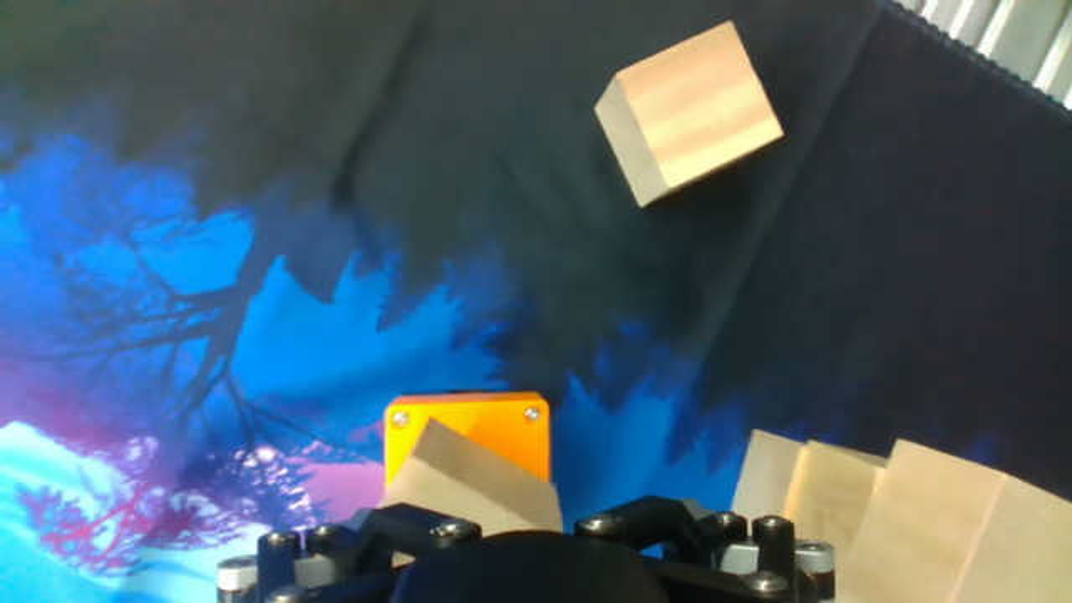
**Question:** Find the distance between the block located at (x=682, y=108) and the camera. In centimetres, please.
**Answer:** About 35.2 centimetres.

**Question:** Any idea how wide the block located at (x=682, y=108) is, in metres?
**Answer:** About 0.080 metres.

